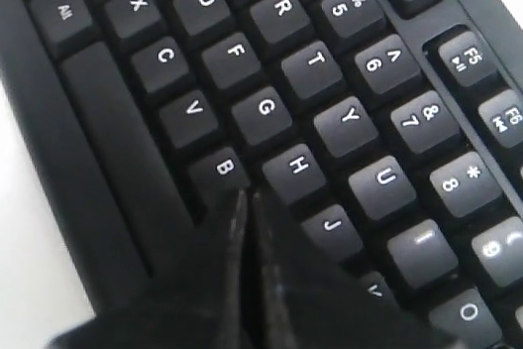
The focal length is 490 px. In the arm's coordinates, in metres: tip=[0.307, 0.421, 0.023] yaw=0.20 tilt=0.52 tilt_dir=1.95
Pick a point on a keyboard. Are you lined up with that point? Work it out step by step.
Keyboard: pixel (194, 47)
Where the gripper would land: (250, 243)
Offset right in the image ~ -0.018 m
Offset up in the image ~ 0.057 m
Image right, in the arm's axes = (cos(yaw), sin(yaw)) = (cos(0.20), sin(0.20)) = (0.980, 0.199)
Image up, in the arm's axes = (-sin(yaw), cos(yaw)) = (-0.199, 0.980)
Move = offset right * image right + offset up * image up = -0.018 * (0.980, 0.199) + 0.057 * (-0.199, 0.980) = (-0.029, 0.052) m
New position = tip + move = (0.307, 0.421) + (-0.029, 0.052) = (0.278, 0.473) m
Distance to move = sqrt((-0.029)**2 + 0.052**2) = 0.060 m
Lined up (within 0.02 m)? 0.060 >= 0.02, so no
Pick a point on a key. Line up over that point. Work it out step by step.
Key: pixel (66, 25)
Where the gripper would land: (250, 243)
Offset right in the image ~ -0.058 m
Offset up in the image ~ 0.064 m
Image right, in the arm's axes = (cos(yaw), sin(yaw)) = (cos(0.20), sin(0.20)) = (0.980, 0.199)
Image up, in the arm's axes = (-sin(yaw), cos(yaw)) = (-0.199, 0.980)
Move = offset right * image right + offset up * image up = -0.058 * (0.980, 0.199) + 0.064 * (-0.199, 0.980) = (-0.070, 0.051) m
New position = tip + move = (0.307, 0.421) + (-0.070, 0.051) = (0.237, 0.472) m
Distance to move = sqrt((-0.070)**2 + 0.051**2) = 0.087 m
Lined up to begin with (within 0.02 m)? 0.087 >= 0.02, so no
